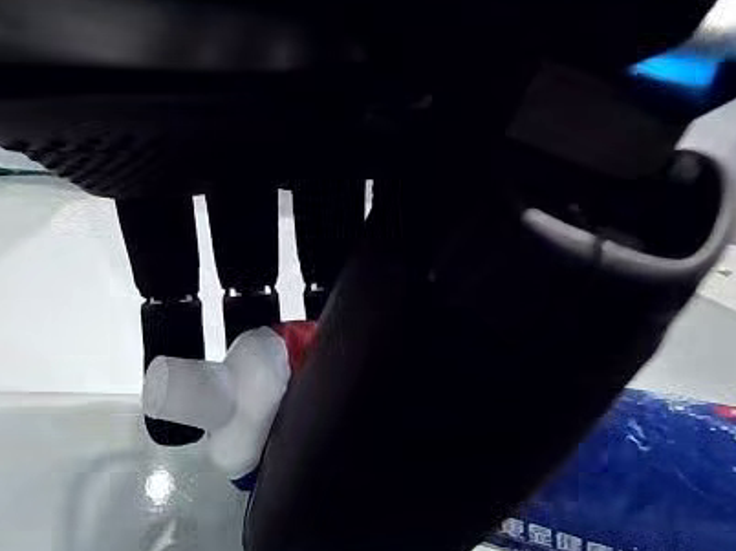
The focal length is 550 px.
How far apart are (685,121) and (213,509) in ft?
0.40

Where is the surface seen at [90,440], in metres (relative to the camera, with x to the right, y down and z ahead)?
(-0.073, 0.043, 0.135)

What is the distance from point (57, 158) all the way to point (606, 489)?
99mm

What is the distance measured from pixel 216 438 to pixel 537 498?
0.06m

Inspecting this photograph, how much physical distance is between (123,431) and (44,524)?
3.1cm

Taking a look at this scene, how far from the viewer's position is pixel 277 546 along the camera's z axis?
7.6 cm

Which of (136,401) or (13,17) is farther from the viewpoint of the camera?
(136,401)

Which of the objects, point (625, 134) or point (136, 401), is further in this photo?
point (136, 401)

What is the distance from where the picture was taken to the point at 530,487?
0.210ft

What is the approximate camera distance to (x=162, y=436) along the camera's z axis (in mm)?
116

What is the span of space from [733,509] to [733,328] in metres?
0.32

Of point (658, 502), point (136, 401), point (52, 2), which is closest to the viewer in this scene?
point (52, 2)

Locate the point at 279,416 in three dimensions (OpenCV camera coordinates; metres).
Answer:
(-0.013, 0.021, 0.079)

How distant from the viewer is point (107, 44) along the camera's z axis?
0.05m

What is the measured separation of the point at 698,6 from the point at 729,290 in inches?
17.34

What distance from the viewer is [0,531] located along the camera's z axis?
111 mm

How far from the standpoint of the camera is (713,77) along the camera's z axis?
1.96 inches

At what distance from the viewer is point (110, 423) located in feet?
0.47

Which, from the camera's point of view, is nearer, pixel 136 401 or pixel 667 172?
pixel 667 172

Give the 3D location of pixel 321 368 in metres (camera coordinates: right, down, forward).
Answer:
(-0.006, 0.011, 0.065)

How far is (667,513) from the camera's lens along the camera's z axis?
93mm

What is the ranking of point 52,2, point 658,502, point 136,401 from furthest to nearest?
1. point 136,401
2. point 658,502
3. point 52,2

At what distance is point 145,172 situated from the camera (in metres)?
0.07
